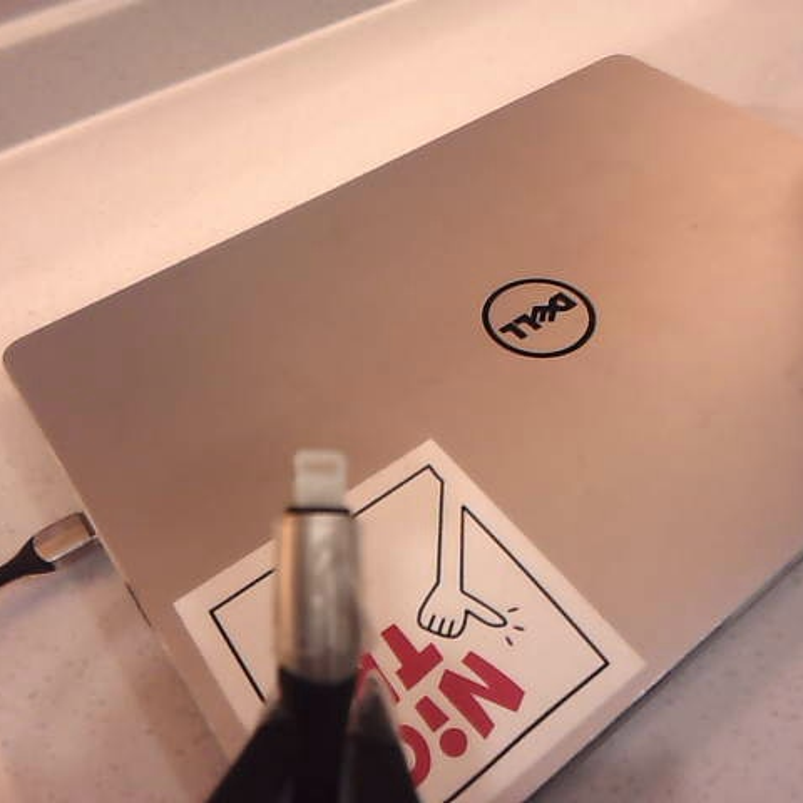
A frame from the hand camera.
Is the gripper lined up with the white sticker at <496, 659> to within 4 cm? True or false?

false

Give the along-axis distance from the fingertip plane to the white sticker at <496, 659>. Report lengths in centimetres. Tell me briefly.

7.5 cm or so.

What distance lies between the laptop at <611, 327> and the tips of the gripper in centimetres? Tell me briefly.

20.1 cm away.

